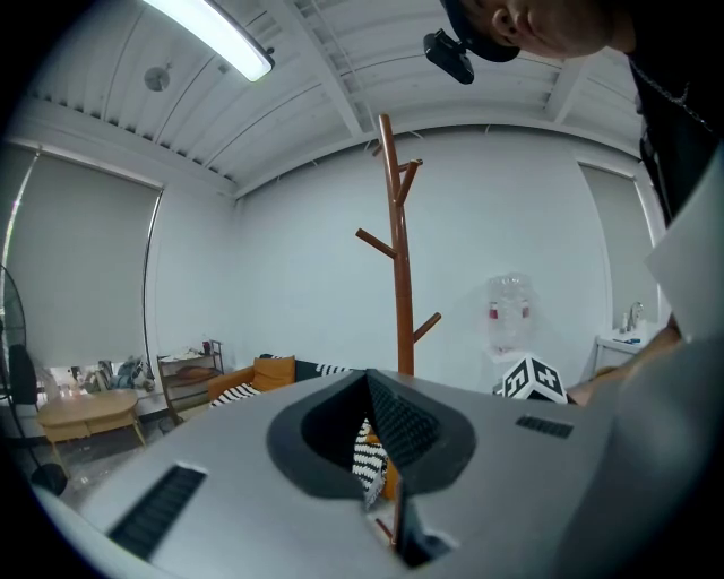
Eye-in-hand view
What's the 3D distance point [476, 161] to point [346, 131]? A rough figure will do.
Around 123 centimeters.
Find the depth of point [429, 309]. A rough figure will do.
The camera is 118 centimeters from point [429, 309].
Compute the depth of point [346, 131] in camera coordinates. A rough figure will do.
The camera is 130 centimeters from point [346, 131].
